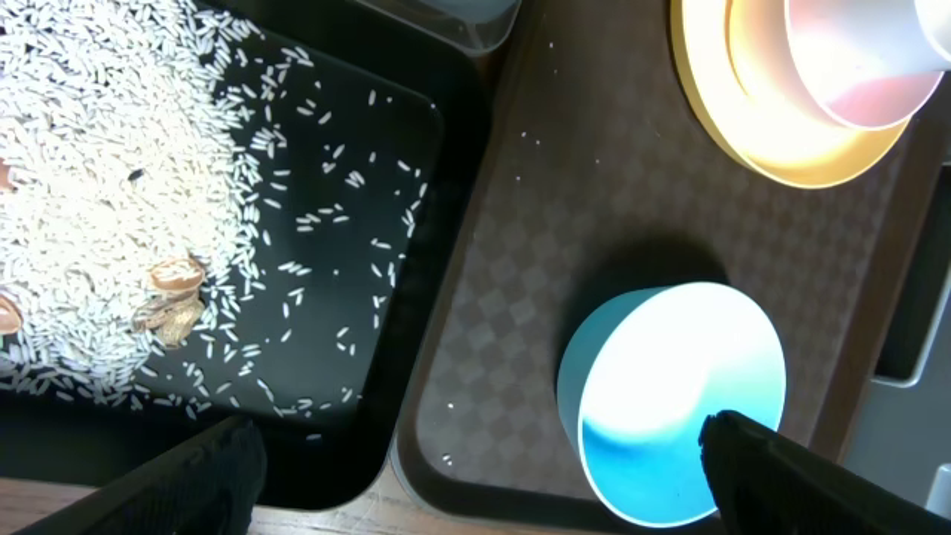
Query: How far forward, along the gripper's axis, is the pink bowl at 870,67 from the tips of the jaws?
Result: 16.7cm
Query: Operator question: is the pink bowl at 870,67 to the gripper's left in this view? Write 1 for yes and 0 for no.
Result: 0
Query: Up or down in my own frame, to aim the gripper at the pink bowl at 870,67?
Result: up
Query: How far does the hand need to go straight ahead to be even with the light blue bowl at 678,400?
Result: 14.6cm
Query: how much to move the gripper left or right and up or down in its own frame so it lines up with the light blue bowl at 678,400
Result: right by 11.5cm, down by 11.8cm
